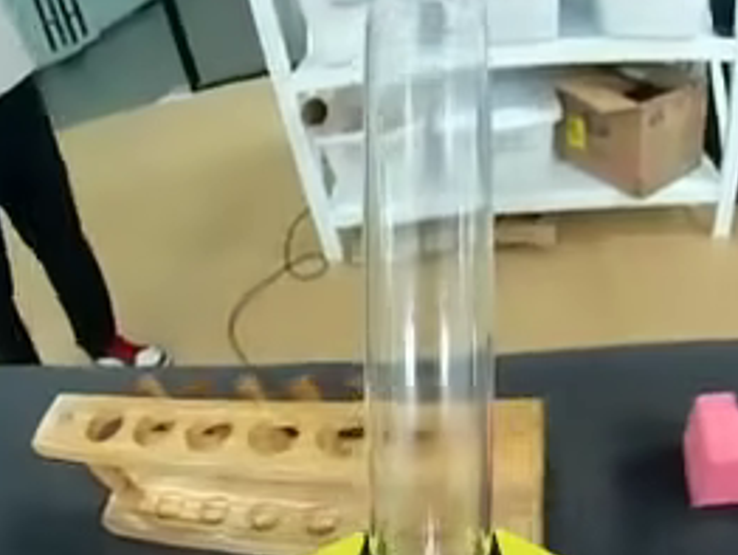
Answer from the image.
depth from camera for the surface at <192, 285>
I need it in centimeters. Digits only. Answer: 187.5
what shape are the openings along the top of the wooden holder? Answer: They are round.
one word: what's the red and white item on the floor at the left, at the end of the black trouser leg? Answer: Shoe
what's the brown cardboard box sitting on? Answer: It's sitting on a white shelf.
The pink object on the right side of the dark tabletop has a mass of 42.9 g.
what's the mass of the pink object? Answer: 42.9 g
